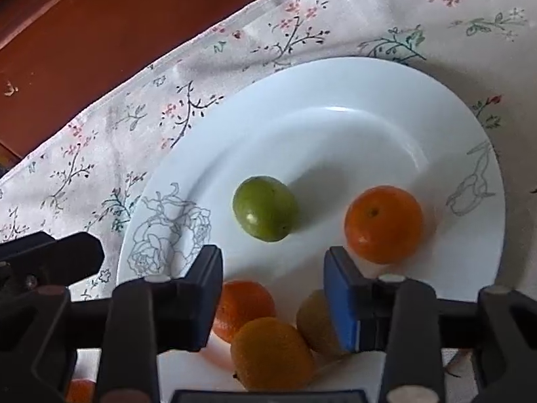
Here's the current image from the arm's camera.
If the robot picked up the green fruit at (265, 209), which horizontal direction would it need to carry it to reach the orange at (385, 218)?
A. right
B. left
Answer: A.
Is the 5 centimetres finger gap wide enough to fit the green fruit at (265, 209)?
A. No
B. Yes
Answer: B.
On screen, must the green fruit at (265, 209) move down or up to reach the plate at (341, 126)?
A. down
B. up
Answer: B.
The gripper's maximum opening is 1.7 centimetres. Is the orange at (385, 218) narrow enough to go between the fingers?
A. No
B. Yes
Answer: A.
